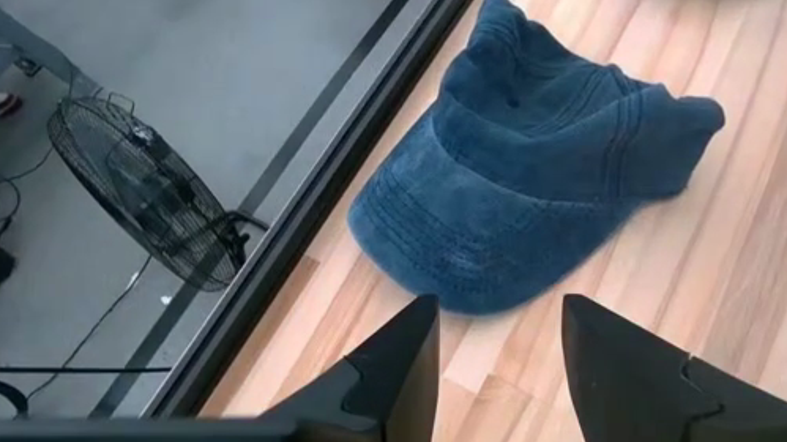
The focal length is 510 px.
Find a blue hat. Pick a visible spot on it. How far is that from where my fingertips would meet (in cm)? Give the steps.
Where the fingertips would meet: pixel (504, 321), depth ≈ 11.0 cm
Blue hat: pixel (549, 142), depth ≈ 27.0 cm
Forward = object depth - fingertip depth = 27.0 - 11.0 = 16.0 cm
Right of the fingertips ≈ 3.9 cm
Down from the fingertips ≈ -6.6 cm
Straight-line distance = √(forward² + right² + down²) = √(16.0² + 3.9² + (-6.6)²) = 17.7 cm
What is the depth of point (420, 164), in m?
0.30
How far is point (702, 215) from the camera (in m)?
0.28
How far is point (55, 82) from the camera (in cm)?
235.3
